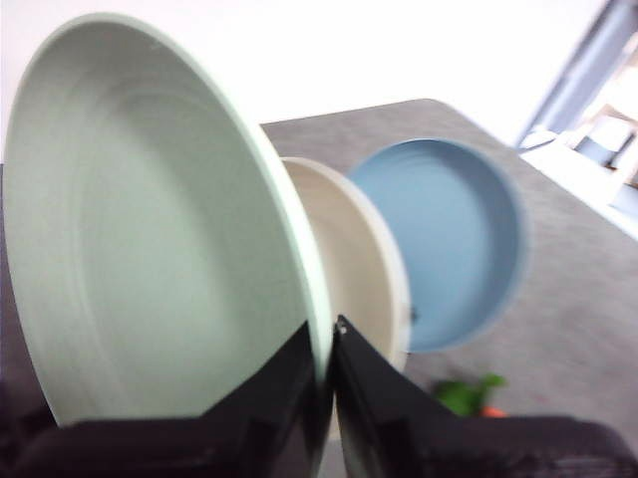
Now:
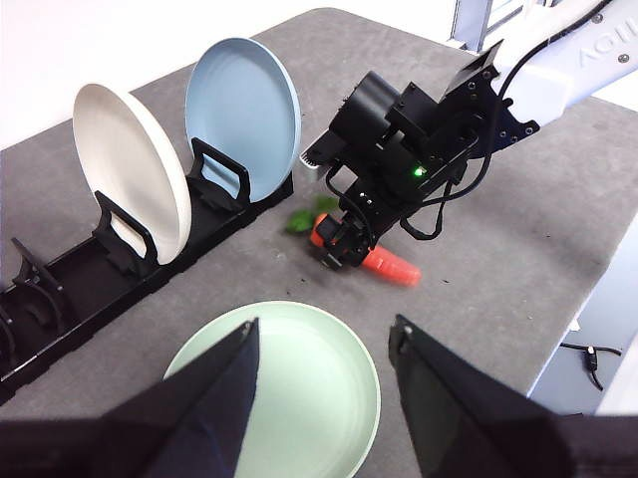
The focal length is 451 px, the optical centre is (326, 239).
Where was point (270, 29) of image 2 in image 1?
[384, 107]
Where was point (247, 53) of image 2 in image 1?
[458, 164]
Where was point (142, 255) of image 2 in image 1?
hidden
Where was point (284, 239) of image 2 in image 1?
hidden
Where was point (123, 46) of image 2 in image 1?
[244, 79]
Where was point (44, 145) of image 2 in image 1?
hidden
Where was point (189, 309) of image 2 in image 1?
out of view
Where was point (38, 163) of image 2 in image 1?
hidden
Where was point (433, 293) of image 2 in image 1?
out of view
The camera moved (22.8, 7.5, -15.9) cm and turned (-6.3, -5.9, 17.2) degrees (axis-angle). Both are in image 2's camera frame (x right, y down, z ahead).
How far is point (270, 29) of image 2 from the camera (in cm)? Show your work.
Same point in image 1: (384, 107)
Lens distortion: small
Without the rotation = (384, 107) rotated by (6.3, 5.9, -17.2) degrees = (383, 30)
Disparity in x = 383 - 270 = 113 px
Pixels from centre = 383 - 326 = 57 px
Depth = (focal length * move right - pixels from centre * move ahead) / disparity = (451 * 22.8 - 57 * (-15.9)) / 113 = (10282.8 - (-906.3)) / 113 = 11189.1 / 113 = 99.0 cm
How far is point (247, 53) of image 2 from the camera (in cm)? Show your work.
Same point in image 1: (458, 164)
Lens distortion: small
Without the rotation = (458, 164) rotated by (6.3, 5.9, -17.2) degrees = (476, 63)
Disparity in x = 476 - 247 = 229 px
Pixels from centre = 476 - 326 = 150 px
Depth = (focal length * move right - pixels from centre * move ahead) / disparity = (451 * 22.8 - 150 * (-15.9)) / 229 = (10282.8 - (-2385)) / 229 = 12667.8 / 229 = 55.3 cm
